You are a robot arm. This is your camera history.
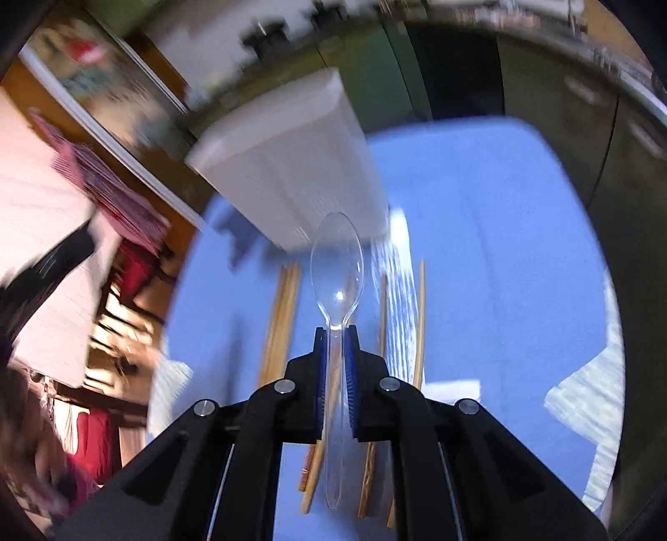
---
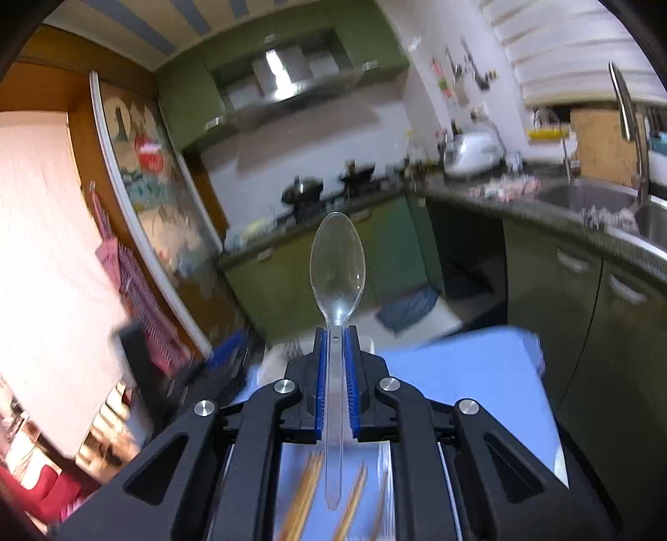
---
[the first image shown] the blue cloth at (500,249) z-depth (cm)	19.1
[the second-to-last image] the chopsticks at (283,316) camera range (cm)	25.6
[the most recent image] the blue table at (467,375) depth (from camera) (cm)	34.3
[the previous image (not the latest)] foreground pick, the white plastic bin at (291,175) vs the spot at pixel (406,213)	white plastic bin at (291,175)
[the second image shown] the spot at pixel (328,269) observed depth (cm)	13.7
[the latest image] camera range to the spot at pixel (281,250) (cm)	157.0
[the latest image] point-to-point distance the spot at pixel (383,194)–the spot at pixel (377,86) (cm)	108.5
